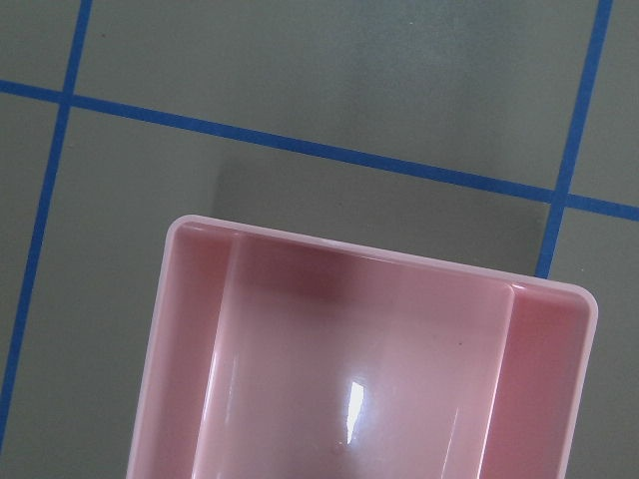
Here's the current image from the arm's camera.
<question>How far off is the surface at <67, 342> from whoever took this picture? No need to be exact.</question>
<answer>around 39 cm</answer>
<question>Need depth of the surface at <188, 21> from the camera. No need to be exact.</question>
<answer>around 37 cm</answer>
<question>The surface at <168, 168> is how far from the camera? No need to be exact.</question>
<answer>around 38 cm</answer>
